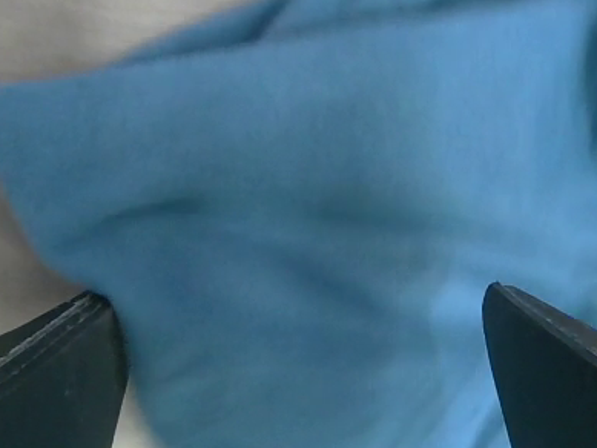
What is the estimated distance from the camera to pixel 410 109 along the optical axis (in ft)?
0.555

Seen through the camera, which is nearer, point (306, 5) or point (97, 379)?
point (97, 379)

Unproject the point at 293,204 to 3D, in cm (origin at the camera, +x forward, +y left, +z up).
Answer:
(16.1, 0.1, 0.5)

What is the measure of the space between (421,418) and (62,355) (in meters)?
0.117

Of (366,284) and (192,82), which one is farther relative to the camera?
(366,284)

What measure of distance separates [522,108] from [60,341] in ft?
0.500

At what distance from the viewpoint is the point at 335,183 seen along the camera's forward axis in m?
0.164

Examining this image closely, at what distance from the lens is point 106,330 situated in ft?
0.426

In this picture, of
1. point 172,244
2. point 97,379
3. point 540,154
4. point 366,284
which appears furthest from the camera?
point 540,154

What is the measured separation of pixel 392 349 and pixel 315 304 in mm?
30

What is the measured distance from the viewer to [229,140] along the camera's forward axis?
0.487 ft

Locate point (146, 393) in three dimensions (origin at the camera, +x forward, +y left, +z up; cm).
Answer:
(15.6, 3.9, -4.3)

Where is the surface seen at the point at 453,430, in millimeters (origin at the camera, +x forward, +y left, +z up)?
(192, -50, -66)

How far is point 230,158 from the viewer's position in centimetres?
14.9

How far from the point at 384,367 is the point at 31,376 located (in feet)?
0.355

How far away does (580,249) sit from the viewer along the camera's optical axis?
214 mm

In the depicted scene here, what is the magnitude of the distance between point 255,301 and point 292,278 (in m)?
0.012

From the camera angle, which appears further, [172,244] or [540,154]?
[540,154]

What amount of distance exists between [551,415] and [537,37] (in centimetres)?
12.8

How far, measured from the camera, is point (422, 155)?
0.174 metres

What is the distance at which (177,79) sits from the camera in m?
0.142

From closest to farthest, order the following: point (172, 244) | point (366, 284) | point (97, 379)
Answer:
point (97, 379), point (172, 244), point (366, 284)

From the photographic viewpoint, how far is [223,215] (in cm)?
15.4
